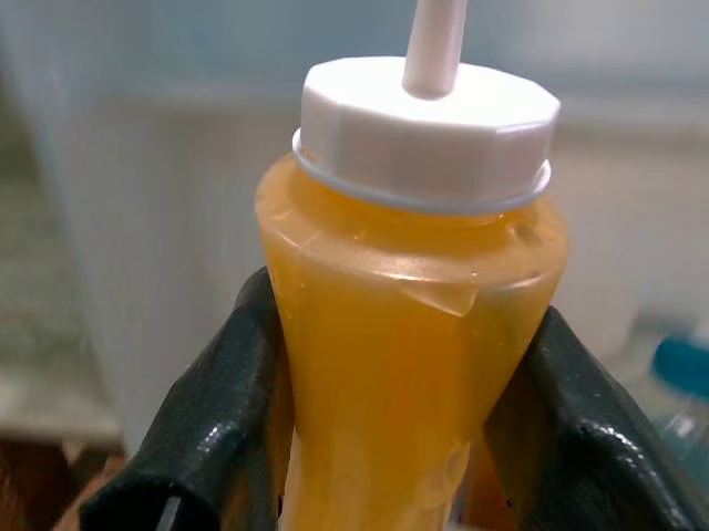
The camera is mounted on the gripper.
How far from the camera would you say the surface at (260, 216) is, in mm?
Roughly 65 millimetres.
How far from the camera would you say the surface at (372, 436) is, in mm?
Roughly 70 millimetres.
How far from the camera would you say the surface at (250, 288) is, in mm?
Roughly 75 millimetres.
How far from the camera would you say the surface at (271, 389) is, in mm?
Roughly 61 millimetres.
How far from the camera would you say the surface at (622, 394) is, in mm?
Roughly 60 millimetres.
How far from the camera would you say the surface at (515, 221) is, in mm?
Roughly 73 millimetres.
